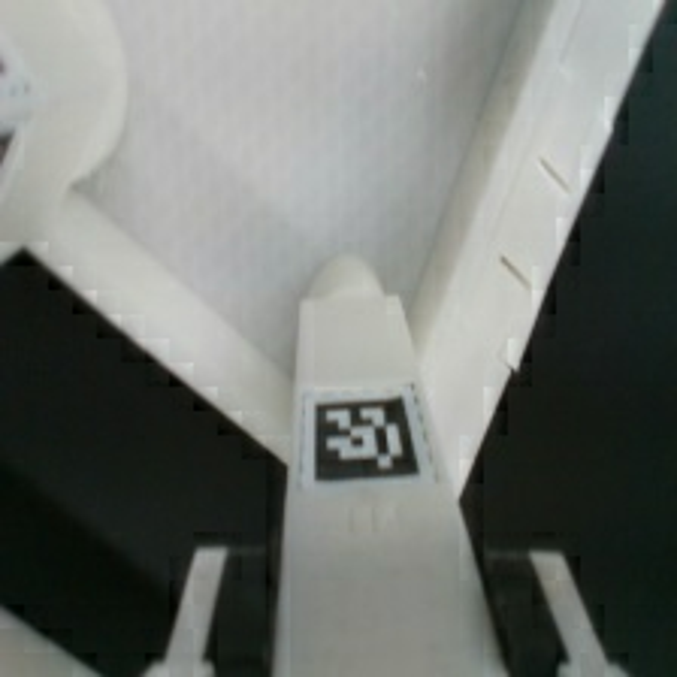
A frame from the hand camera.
how about the spot at <373, 34>, is it farther than 0.12m from the camera
[a] Yes
[b] No
a
What depth does the camera see the spot at <58, 234> at?
[a] 0.24m
[b] 0.16m
b
Measure the straight-line distance from the spot at <587, 285> to the spot at <373, 34>.
[a] 0.21m
[b] 0.10m
[c] 0.95m
[d] 0.45m
b
Say the depth of the spot at <563, 358>.
[a] 0.35m
[b] 0.19m
b
